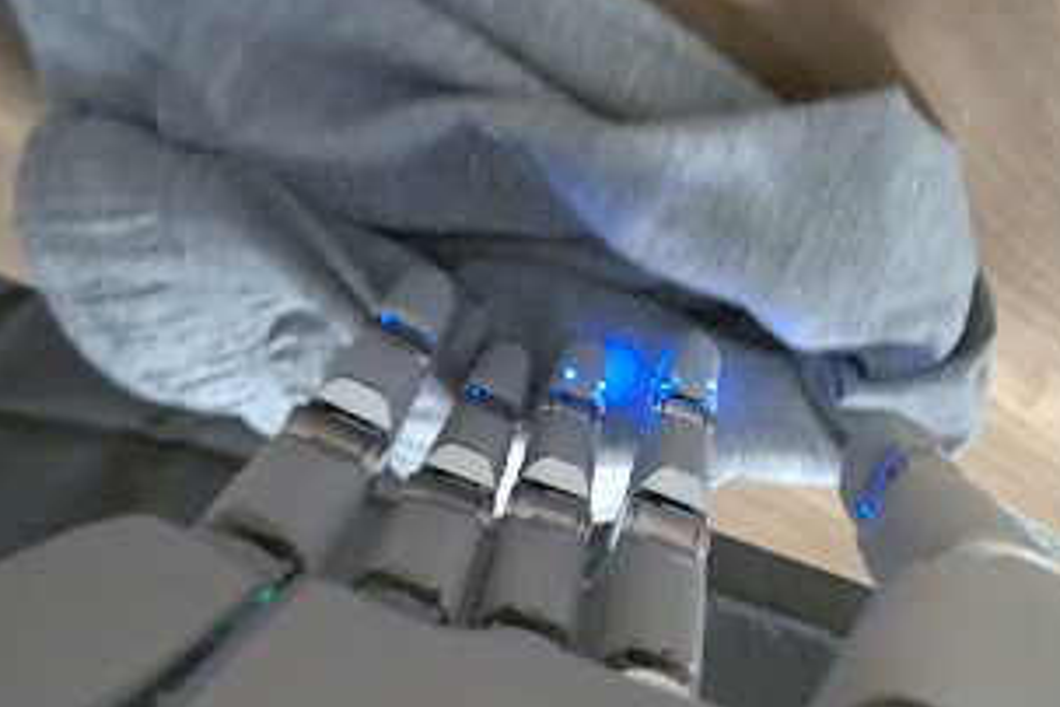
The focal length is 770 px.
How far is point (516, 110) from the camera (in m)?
0.127
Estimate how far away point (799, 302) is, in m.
0.135
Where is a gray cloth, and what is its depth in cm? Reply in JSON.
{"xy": [369, 89], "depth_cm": 13.0}
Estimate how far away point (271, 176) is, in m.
0.142
